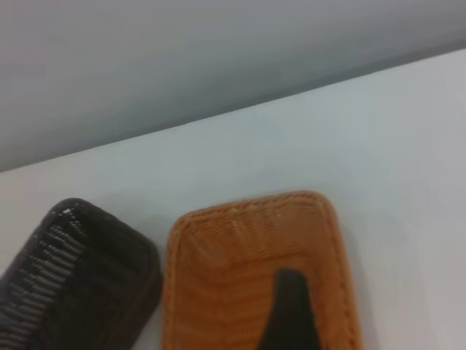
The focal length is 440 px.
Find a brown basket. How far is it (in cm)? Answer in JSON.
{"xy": [228, 248], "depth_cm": 56.1}
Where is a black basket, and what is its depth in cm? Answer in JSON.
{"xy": [81, 287], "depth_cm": 62.3}
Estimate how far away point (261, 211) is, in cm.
51.7
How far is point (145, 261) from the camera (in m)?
0.53
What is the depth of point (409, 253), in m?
0.51
